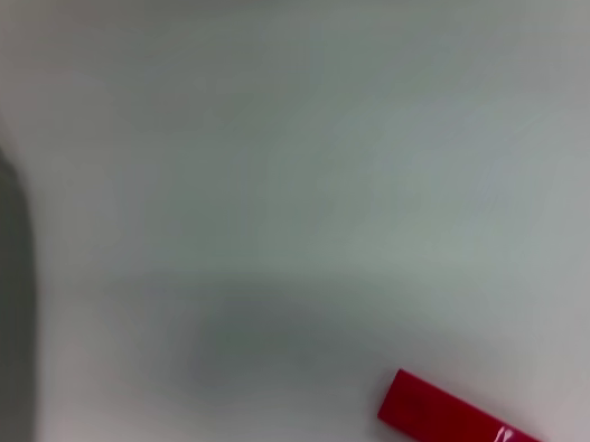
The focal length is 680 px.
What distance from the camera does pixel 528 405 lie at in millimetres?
198

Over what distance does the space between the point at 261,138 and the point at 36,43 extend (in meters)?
0.087

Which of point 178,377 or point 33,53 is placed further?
point 33,53

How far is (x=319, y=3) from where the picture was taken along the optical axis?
0.230m

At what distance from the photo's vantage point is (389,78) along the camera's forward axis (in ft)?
0.730

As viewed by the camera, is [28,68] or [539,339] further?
[28,68]

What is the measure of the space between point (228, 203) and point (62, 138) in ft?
0.201

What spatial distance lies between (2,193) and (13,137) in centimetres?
3.9

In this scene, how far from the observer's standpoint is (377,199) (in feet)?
0.702

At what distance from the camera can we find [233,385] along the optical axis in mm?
204

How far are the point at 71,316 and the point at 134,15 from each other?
0.342ft

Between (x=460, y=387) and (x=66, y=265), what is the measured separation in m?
0.127

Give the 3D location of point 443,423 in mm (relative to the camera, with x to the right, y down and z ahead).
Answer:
(42, 57, 193)

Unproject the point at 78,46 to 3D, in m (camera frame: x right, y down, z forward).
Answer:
(-0.074, -0.060, 0.234)

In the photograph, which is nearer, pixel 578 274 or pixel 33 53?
pixel 578 274

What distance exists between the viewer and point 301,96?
224mm

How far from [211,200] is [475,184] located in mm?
83

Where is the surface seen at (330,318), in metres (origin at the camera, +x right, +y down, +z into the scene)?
(0.011, 0.030, 0.207)

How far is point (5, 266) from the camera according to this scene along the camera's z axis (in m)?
0.190

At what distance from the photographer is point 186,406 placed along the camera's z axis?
0.204 metres

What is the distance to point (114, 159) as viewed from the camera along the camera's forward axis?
224mm
